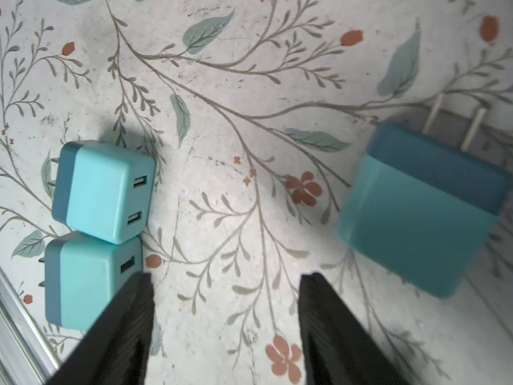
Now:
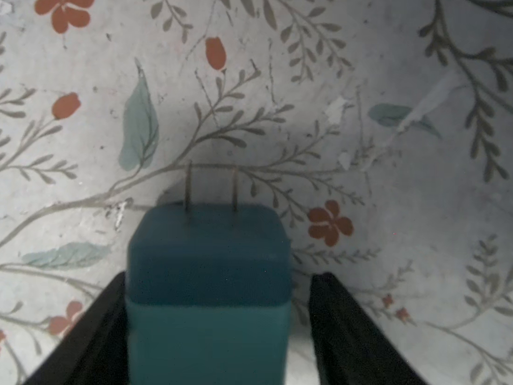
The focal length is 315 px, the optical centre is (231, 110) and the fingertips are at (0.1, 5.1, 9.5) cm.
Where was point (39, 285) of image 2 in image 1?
[290, 151]
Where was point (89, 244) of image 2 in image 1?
[334, 137]
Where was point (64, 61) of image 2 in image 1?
[362, 7]
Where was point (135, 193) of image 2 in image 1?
[381, 114]
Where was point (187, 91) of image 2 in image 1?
[452, 52]
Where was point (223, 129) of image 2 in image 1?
[474, 89]
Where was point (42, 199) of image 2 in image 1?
[312, 95]
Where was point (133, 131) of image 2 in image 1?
[396, 69]
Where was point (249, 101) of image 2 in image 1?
[508, 74]
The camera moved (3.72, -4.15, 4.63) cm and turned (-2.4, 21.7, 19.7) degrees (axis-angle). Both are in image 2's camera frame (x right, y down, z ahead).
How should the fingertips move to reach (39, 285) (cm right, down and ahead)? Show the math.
In image 1: (290, 151)
Lens distortion: small
With the camera's turn undone = (290, 151) rotated by (2.4, -21.7, -19.7) degrees = (180, 136)
Shift in y = 136 - 285 = -149 px
Pixels from centre = 136 - 110 = 26 px
Depth = (focal length · move down - pixels from centre · move ahead) / shift = (315 · (-4.15) - 26 · 4.63) / (-149) = (-1307.25 - 120.38) / (-149) = -1427.63 / (-149) = 9.6 cm
Right of the camera ≈ -5.8 cm
Down from the camera ≈ 5.0 cm
From the fingertips = (right, down, depth) - fingertips = (-5.8, 5.0, 9.6) - (0.1, 5.1, 9.5) = (-5.9, -0.1, 0.1) cm
Between the fingers? no
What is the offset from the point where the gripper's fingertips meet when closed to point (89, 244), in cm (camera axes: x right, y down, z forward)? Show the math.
In image 1: (334, 137)
Lens distortion: small
With the camera's turn undone = (334, 137) rotated by (2.4, -21.7, -19.7) degrees = (214, 108)
Shift in y = 108 - 244 = -136 px
Pixels from centre = 108 - 110 = -2 px
Depth = (focal length · move down - pixels from centre · move ahead) / shift = (315 · (-4.15) - (-2) · 4.63) / (-136) = (-1307.25 - (-9.26)) / (-136) = -1297.99 / (-136) = 9.5 cm
Right of the camera ≈ -4.3 cm
Down from the camera ≈ 3.8 cm
From the fingertips = (right, down, depth) - fingertips = (-4.3, 3.8, 9.5) - (0.1, 5.1, 9.5) = (-4.4, -1.3, 0.0) cm
Between the fingers? maybe
